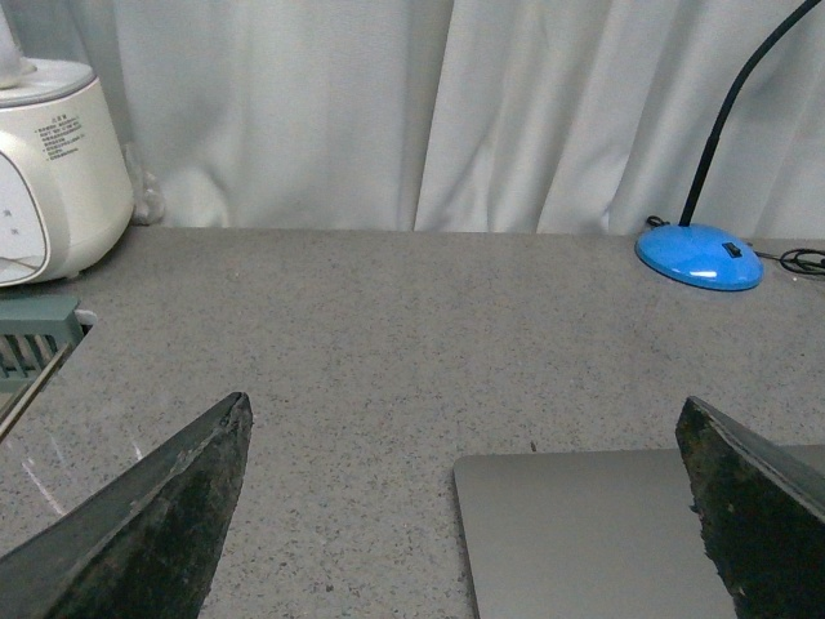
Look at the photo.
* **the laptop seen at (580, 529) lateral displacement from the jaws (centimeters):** right 9.0
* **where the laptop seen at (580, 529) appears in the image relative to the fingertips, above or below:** below
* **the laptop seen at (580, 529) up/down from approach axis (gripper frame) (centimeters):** down 19.5
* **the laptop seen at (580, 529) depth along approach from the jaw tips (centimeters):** 12.1
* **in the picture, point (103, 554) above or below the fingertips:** below
